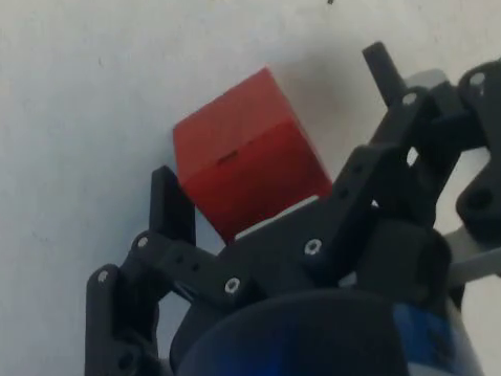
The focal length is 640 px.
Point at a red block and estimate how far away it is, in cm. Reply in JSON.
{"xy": [247, 161], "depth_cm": 23.0}
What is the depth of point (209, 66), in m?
0.264
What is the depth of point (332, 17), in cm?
25.7
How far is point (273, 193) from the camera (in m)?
0.238
